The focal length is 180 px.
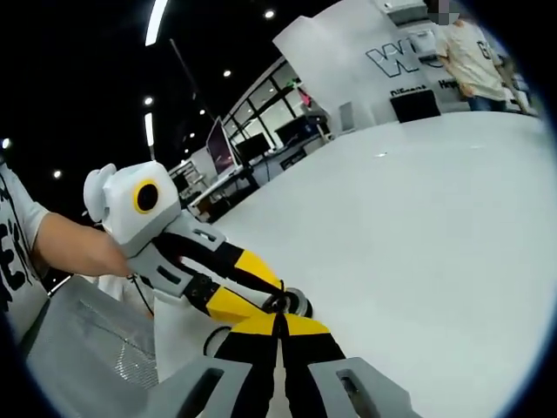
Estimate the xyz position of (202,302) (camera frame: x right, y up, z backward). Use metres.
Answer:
(-0.056, -0.058, -0.116)

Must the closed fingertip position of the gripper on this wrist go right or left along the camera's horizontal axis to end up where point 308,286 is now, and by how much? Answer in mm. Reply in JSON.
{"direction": "right", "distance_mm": 23}

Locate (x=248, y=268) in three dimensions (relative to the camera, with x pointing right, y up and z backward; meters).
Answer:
(-0.026, -0.037, -0.146)

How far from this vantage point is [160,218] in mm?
132

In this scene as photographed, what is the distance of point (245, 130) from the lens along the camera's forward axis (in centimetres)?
363.1

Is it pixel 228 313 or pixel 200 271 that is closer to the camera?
pixel 228 313

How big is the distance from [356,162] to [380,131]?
0.396 meters

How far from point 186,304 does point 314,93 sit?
244.8cm

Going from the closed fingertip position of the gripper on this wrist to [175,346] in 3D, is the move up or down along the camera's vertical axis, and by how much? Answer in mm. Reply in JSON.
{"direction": "down", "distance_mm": 95}

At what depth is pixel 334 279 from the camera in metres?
0.159

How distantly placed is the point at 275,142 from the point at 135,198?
3.677 meters

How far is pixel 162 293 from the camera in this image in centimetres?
11.3

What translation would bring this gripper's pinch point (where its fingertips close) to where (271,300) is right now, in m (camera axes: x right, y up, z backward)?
(-0.012, -0.004, -0.023)

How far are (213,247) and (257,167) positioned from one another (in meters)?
1.953

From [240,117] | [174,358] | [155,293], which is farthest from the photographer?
[240,117]

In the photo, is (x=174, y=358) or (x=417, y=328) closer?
(x=417, y=328)

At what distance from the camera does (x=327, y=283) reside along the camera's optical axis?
160mm

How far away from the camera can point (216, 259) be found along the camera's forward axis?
15.0 centimetres

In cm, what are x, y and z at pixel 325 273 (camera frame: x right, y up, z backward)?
(4.5, -5.0, -17.2)

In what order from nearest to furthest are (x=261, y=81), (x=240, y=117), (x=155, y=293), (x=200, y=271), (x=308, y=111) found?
(x=155, y=293) < (x=200, y=271) < (x=308, y=111) < (x=261, y=81) < (x=240, y=117)

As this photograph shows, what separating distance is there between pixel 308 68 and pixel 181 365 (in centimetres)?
260.3

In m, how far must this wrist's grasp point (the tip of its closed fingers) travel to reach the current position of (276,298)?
0.022

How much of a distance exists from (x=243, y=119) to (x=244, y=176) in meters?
3.448

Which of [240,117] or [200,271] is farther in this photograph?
[240,117]

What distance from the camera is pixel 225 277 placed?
0.160 meters

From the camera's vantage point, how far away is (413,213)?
6.65 inches

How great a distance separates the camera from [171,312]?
0.798 feet
